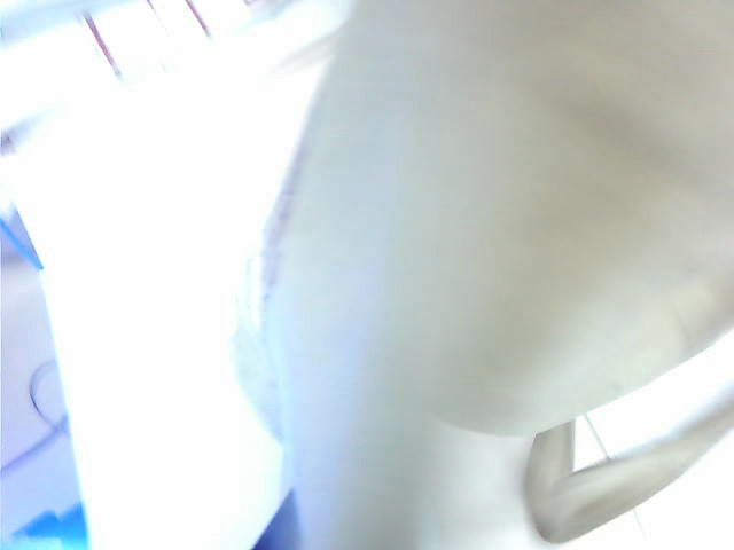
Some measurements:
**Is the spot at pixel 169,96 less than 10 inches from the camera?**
No

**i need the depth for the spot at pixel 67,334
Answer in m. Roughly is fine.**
Roughly 0.40 meters

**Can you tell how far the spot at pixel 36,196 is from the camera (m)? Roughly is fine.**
Roughly 0.45 meters

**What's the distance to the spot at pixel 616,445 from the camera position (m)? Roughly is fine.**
Roughly 0.35 meters

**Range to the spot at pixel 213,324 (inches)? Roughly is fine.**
Roughly 16 inches

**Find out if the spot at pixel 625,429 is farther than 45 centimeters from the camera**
No

